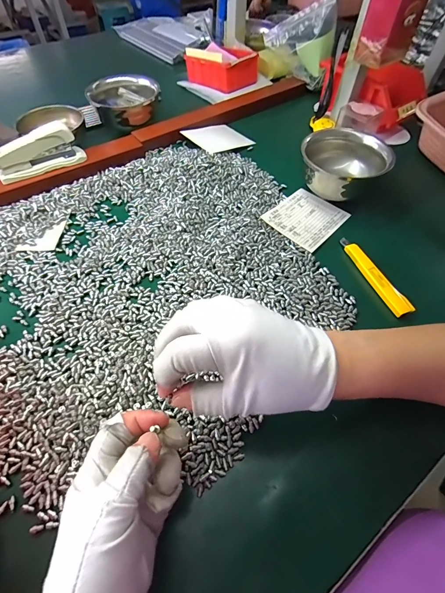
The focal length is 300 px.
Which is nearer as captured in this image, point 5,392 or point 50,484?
point 50,484

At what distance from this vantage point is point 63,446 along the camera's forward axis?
0.861 feet

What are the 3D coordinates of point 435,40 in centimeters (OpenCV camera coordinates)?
(43.8, -52.9, 62.3)

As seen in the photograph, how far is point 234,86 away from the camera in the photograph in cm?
61.3

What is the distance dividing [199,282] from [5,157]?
1.111 feet

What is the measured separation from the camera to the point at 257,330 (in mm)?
192

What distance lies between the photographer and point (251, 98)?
2.199ft

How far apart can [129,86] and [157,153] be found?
0.482 ft

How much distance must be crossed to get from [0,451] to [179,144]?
51.8 cm

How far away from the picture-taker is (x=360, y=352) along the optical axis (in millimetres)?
217

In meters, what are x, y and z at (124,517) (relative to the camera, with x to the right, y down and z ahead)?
(-0.055, 0.124, 0.169)

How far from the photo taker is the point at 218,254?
1.280ft

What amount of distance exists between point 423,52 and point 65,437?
95.0 centimetres

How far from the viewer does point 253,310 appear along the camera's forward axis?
8.32 inches

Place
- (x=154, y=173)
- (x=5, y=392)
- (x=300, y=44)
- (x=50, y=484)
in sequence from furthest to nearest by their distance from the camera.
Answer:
(x=300, y=44) → (x=154, y=173) → (x=5, y=392) → (x=50, y=484)

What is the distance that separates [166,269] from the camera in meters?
0.384

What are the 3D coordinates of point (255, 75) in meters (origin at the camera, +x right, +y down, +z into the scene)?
(0.068, -0.462, 0.632)

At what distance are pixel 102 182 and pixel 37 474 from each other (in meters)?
0.394

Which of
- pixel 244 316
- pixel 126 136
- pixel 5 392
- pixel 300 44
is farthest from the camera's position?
pixel 300 44

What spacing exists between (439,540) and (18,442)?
344 millimetres

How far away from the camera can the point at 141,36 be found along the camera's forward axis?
822 mm

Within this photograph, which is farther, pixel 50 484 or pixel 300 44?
pixel 300 44

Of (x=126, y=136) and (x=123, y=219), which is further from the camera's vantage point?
(x=126, y=136)
